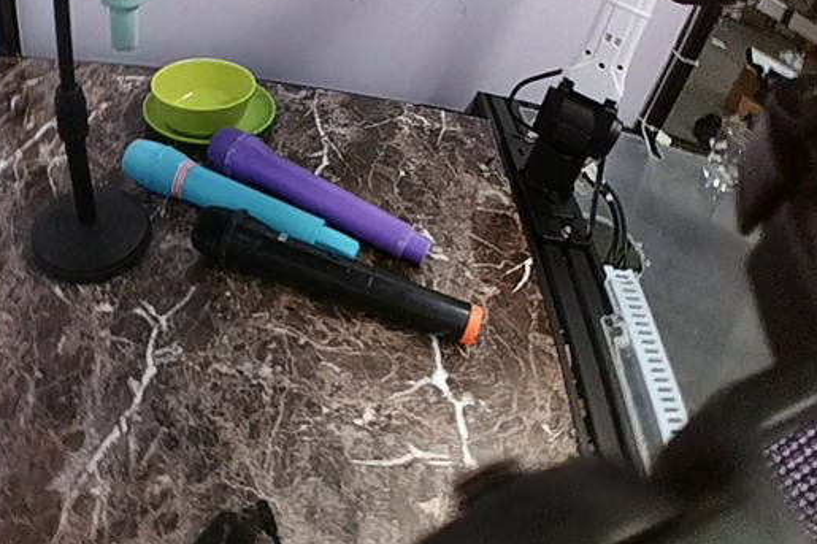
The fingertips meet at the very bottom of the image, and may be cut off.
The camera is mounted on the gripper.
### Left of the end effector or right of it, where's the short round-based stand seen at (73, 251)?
Going by the photo, left.

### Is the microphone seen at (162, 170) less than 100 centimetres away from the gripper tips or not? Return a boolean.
True

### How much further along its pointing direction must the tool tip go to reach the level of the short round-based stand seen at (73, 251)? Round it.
About 12 inches, forward only.

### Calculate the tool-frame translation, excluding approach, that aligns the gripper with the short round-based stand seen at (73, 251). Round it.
Go 9 inches left and 3 inches down.

